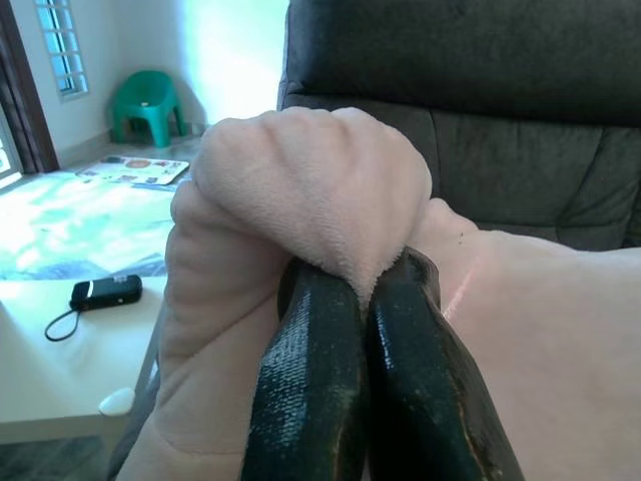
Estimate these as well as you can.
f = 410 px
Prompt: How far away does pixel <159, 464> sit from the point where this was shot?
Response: The distance from the camera to pixel <159, 464> comes out to 10.6 cm.

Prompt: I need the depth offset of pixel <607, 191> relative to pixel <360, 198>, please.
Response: How much farther pixel <607, 191> is than pixel <360, 198> from the camera: 67.2 cm.

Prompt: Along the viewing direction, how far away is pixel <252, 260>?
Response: The distance from the camera to pixel <252, 260> is 10.1 cm.

